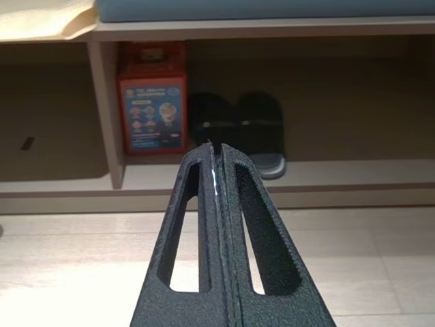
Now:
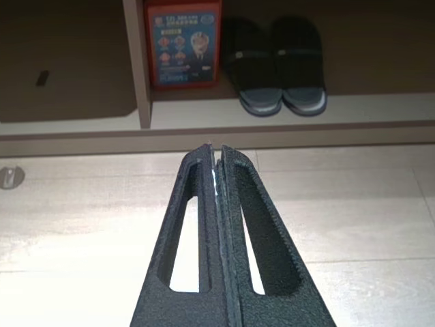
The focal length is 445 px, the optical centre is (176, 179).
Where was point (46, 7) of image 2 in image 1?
[37, 83]
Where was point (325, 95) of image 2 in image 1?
[284, 160]
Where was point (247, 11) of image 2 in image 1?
[218, 88]
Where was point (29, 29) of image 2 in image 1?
[20, 101]
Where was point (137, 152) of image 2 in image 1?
[110, 212]
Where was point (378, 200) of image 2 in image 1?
[336, 258]
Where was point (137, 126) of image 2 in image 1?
[110, 187]
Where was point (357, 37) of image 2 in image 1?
[316, 111]
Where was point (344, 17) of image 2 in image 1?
[305, 94]
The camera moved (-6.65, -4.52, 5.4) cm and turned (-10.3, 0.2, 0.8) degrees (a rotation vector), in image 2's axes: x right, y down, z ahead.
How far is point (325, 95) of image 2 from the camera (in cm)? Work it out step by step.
In image 1: (284, 160)
Lens distortion: small
Without the rotation = (284, 160) rotated by (10.3, -0.2, -0.8) degrees = (284, 77)
Disparity in x = 284 - 325 = -41 px
Pixels from centre = 284 - 176 = 108 px
Depth = (focal length × move right - pixels from centre × move ahead) / disparity = (445 × (-6.65) - 108 × 5.4) / (-41) = (-2959.25 - 583.2) / (-41) = -3542.45 / (-41) = 86.4 cm
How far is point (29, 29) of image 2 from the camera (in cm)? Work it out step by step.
In image 1: (20, 101)
Lens distortion: small
Without the rotation = (20, 101) rotated by (10.3, -0.2, -0.8) degrees = (9, 17)
Disparity in x = 9 - 29 = -20 px
Pixels from centre = 9 - 176 = -167 px
Depth = (focal length × move right - pixels from centre × move ahead) / disparity = (445 × (-6.65) - (-167) × 5.4) / (-20) = (-2959.25 - (-901.8)) / (-20) = -2057.45 / (-20) = 102.9 cm
